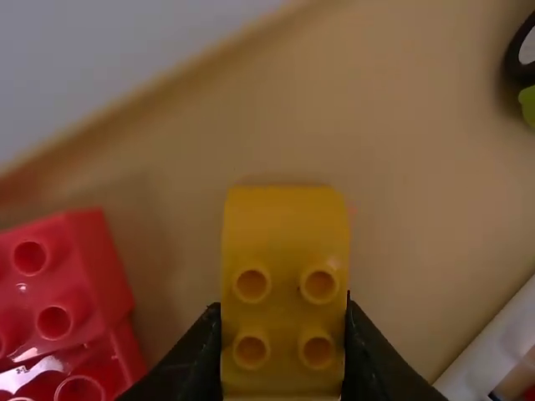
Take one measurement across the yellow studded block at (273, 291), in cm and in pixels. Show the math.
Physical span ≈ 3.0 cm
Edges: (222, 291), (346, 291)
Apparent span = 346 - 222 = 124 px
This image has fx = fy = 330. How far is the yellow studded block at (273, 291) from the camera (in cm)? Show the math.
Depth = focal length · physical span / apparent span = 330 · 3.0 / 124 = 8.0 cm
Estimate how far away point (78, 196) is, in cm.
10.0
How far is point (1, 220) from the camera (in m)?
0.10
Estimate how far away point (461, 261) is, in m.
0.11
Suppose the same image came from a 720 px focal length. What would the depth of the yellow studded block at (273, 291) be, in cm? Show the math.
Depth = focal length · physical span / apparent span = 720 · 3.0 / 124 = 17.4 cm
